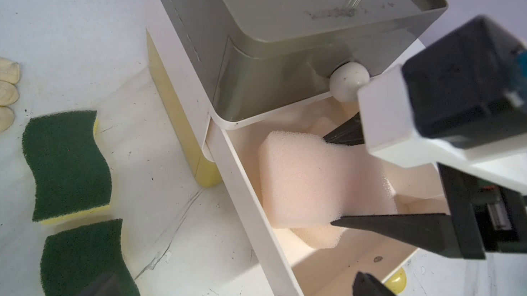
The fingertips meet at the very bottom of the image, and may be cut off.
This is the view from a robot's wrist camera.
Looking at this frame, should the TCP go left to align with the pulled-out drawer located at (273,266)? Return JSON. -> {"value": false}
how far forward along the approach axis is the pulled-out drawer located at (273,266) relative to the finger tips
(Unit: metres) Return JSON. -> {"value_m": 0.065}
